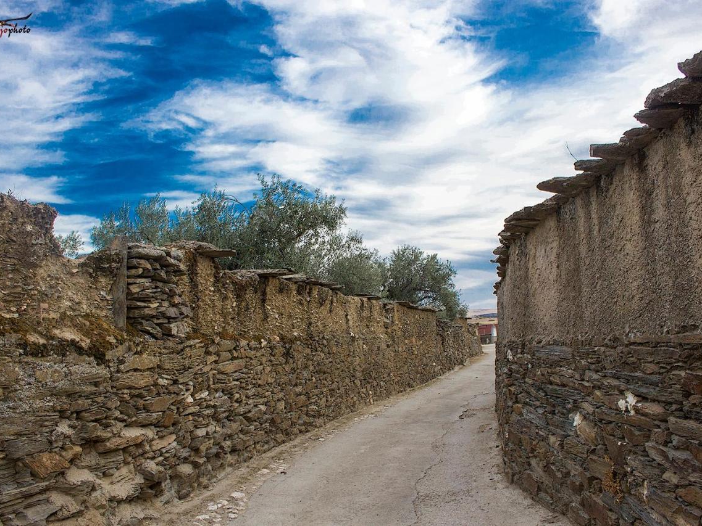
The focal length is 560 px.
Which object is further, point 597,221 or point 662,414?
point 597,221

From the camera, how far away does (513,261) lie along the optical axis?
7.74 metres

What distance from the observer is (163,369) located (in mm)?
6531

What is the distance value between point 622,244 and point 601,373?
1.10 metres

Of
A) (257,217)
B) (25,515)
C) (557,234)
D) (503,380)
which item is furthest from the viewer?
(257,217)

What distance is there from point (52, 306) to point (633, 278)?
16.5 feet

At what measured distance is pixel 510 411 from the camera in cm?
742

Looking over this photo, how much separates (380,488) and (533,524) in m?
2.30

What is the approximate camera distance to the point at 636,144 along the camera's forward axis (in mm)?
4067

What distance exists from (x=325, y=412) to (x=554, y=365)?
273 inches

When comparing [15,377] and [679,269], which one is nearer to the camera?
[679,269]

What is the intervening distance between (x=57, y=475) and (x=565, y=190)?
5215mm

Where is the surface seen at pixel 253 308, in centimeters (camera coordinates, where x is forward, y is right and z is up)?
(912, -159, -74)

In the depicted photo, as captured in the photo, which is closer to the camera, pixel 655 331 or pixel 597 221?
pixel 655 331

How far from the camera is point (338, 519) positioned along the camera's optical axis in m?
6.14

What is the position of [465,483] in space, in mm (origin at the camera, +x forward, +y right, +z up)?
(7122, 1457, -2814)

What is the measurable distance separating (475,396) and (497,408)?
414 centimetres

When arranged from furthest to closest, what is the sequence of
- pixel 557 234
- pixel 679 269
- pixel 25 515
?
1. pixel 557 234
2. pixel 25 515
3. pixel 679 269

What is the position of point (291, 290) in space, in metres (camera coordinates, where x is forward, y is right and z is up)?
(10.45, -1.12, -0.51)

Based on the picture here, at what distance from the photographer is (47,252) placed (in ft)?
17.1

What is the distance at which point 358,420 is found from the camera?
1240cm

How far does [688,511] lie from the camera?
341 centimetres

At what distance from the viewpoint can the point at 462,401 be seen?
47.2 feet
